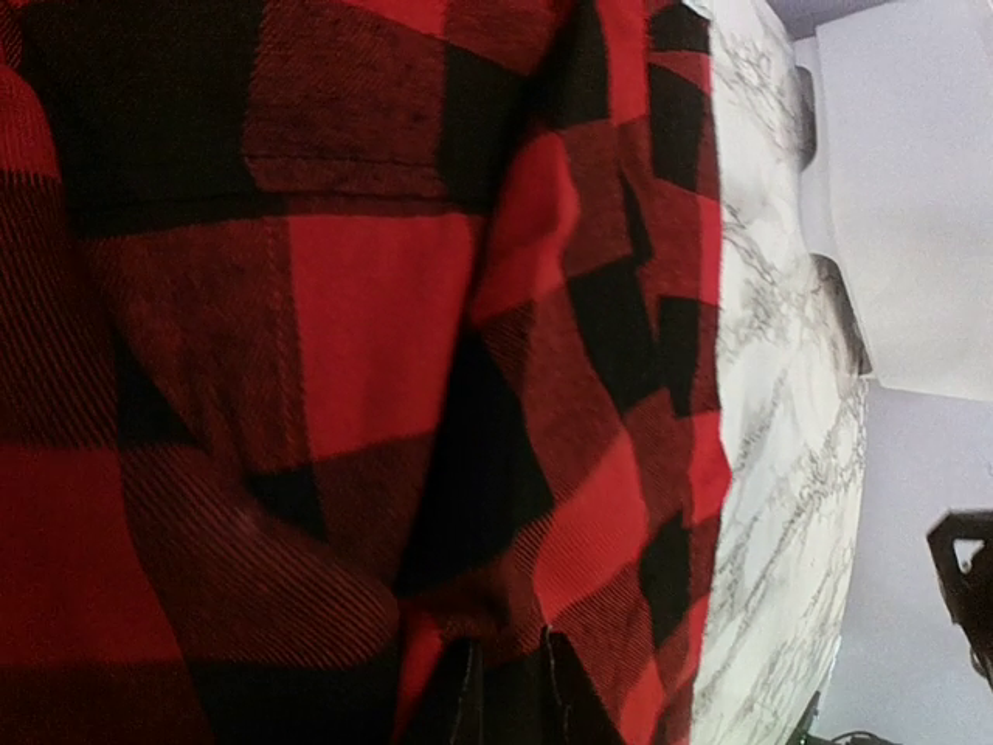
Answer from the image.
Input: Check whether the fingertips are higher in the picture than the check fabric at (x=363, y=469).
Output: no
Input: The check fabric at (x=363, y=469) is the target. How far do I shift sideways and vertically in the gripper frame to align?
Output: 2.5 cm left / 3.7 cm up
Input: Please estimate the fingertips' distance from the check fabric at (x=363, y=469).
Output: 4.6 cm
